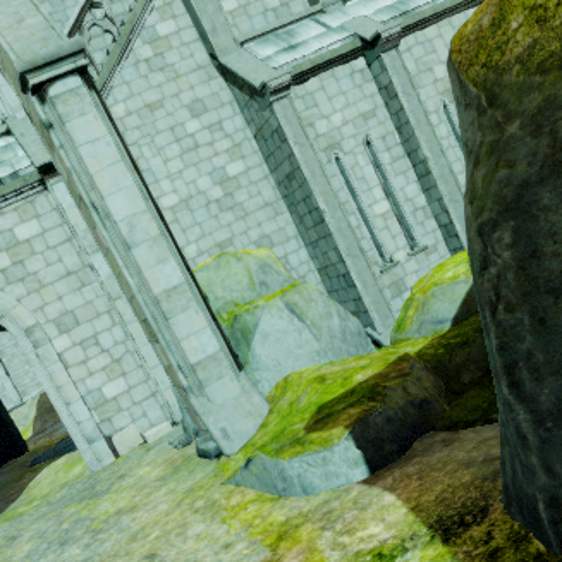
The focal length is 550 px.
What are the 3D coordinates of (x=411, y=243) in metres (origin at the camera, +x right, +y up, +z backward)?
(3.18, 0.83, -14.58)

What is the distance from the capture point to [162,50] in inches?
550

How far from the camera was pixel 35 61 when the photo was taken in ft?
23.6

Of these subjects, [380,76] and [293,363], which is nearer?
[293,363]

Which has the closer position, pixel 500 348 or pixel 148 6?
pixel 500 348

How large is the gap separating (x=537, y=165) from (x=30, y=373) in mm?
46761

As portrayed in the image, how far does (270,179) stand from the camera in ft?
47.7

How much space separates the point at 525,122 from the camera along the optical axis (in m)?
2.90

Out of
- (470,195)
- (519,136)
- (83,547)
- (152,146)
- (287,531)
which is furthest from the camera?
(152,146)

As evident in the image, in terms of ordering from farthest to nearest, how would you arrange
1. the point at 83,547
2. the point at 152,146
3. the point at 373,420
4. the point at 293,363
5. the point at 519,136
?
the point at 152,146 > the point at 293,363 > the point at 83,547 > the point at 373,420 > the point at 519,136

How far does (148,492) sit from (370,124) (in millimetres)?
10630

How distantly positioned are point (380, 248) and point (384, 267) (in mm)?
500

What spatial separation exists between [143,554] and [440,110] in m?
13.4

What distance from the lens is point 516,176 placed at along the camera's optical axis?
293 centimetres

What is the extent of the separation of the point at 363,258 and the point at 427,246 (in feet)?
7.12

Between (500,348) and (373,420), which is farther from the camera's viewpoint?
(373,420)

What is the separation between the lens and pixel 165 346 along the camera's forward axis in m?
7.55

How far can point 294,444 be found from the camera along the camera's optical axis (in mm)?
5182

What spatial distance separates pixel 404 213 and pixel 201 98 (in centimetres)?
576

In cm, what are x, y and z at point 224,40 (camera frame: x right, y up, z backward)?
(-146, 561, -1413)

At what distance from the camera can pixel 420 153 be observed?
567 inches

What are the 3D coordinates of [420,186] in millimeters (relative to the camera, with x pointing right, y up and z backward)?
(3388, 2232, -14849)

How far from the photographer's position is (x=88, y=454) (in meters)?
10.7
